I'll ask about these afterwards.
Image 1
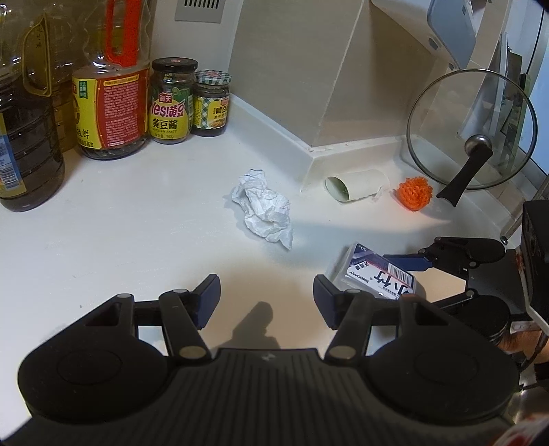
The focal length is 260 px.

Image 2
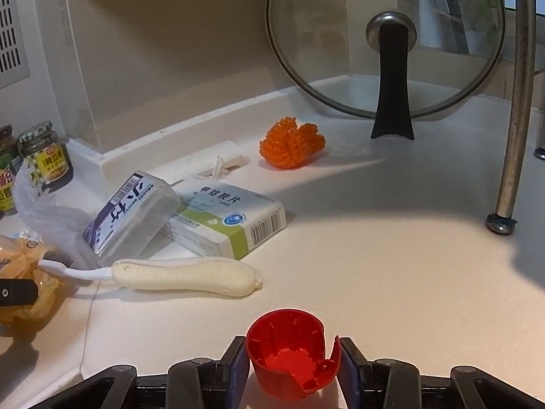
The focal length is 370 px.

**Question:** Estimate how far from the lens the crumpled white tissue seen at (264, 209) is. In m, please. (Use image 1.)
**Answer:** 0.257 m, roughly.

